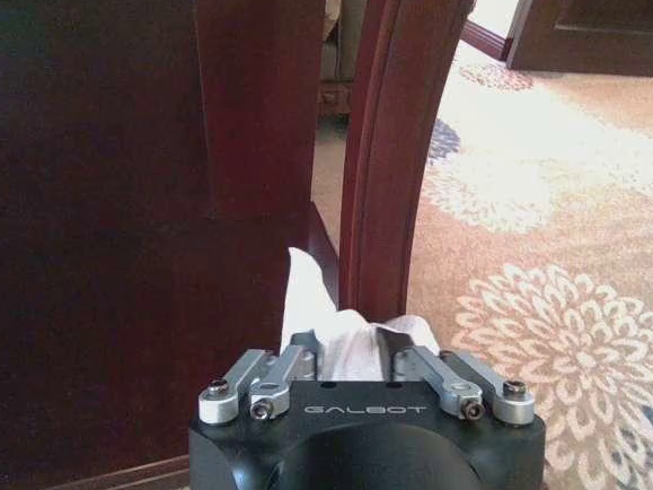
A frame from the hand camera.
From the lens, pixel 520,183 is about 1125mm away.
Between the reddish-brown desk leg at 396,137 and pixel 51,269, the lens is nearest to the reddish-brown desk leg at 396,137.
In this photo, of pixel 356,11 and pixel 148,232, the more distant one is pixel 356,11.
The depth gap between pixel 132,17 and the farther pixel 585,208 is 482mm.
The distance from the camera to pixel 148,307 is 641mm.
